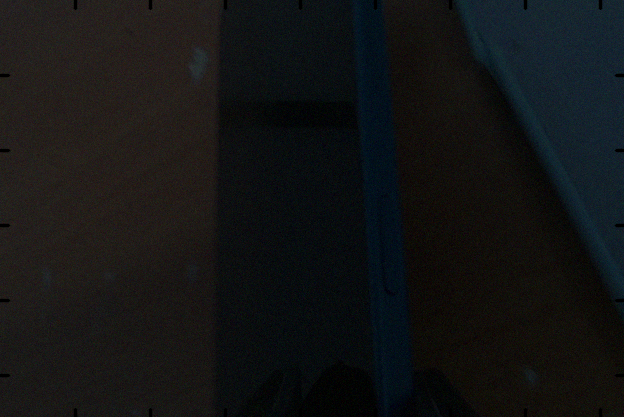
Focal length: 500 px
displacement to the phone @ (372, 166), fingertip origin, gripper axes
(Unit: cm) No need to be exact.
0 centimeters to the right, 4 centimeters up, 1 centimeter forward.
